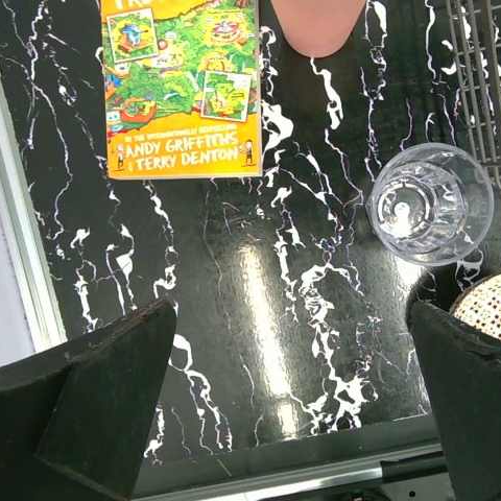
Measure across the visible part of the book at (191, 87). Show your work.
Real size: about 13.0 cm
Endpoints: (104, 90), (258, 86)
Apparent size = sqrt((258 - 104)^2 + (90 - 86)^2) = 154 px
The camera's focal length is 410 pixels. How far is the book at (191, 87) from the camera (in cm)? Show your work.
Depth = focal length * real size / apparent size = 410 * 13.0 / 154 = 34.6 cm
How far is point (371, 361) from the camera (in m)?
0.38
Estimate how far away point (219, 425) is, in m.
0.39
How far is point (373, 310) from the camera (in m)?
0.37
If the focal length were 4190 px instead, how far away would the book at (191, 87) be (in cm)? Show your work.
Depth = focal length * real size / apparent size = 4190 * 13.0 / 154 = 353.7 cm
